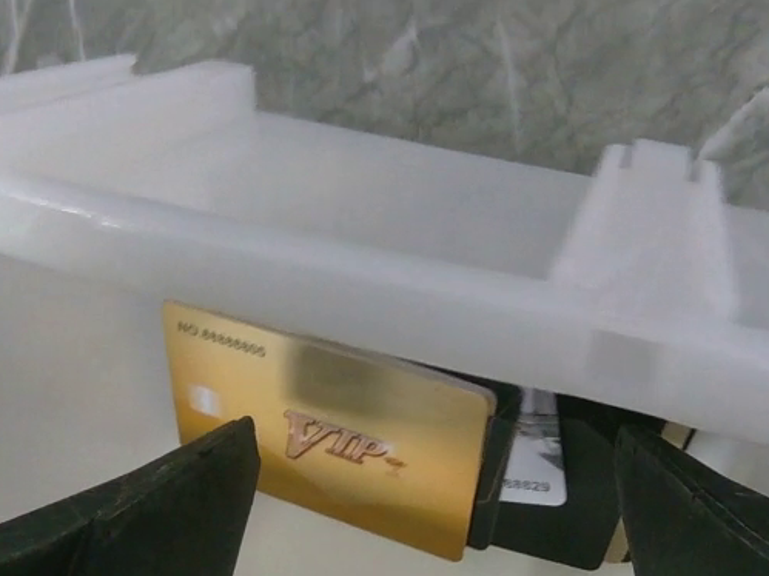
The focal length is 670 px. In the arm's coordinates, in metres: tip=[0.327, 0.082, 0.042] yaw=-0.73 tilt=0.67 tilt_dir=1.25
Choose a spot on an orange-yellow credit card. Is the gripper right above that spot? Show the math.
Orange-yellow credit card: pixel (372, 425)
Going straight down, the gripper lands at: (433, 438)
Error right in the image ≈ -0.015 m
Error up in the image ≈ 0.002 m
Image right, in the arm's axes = (cos(yaw), sin(yaw)) = (cos(-0.73), sin(-0.73)) = (0.745, -0.667)
Image up, in the arm's axes = (-sin(yaw), cos(yaw)) = (0.667, 0.745)
Move = error right · image right + error up · image up = -0.015 · (0.745, -0.667) + 0.002 · (0.667, 0.745) = (-0.010, 0.011) m
Goal = tip + move = (0.327, 0.082) + (-0.010, 0.011) = (0.317, 0.093) m
Distance to move = √((-0.010)² + 0.011²) = 0.015 m
Lined up (within 0.02 m)? 0.015 < 0.02, so yes
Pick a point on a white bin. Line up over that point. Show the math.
White bin: pixel (31, 202)
Going straight down, the gripper lands at: (433, 438)
Error right in the image ≈ -0.041 m
Error up in the image ≈ 0.053 m
Image right, in the arm's axes = (cos(yaw), sin(yaw)) = (cos(-0.73), sin(-0.73)) = (0.745, -0.667)
Image up, in the arm's axes = (-sin(yaw), cos(yaw)) = (0.667, 0.745)
Move = error right · image right + error up · image up = -0.041 · (0.745, -0.667) + 0.053 · (0.667, 0.745) = (0.005, 0.067) m
Goal = tip + move = (0.327, 0.082) + (0.005, 0.067) = (0.332, 0.149) m
Distance to move = √(0.005² + 0.067²) = 0.067 m
Lined up before the move (within 0.02 m)? 0.067 ≥ 0.02, so no
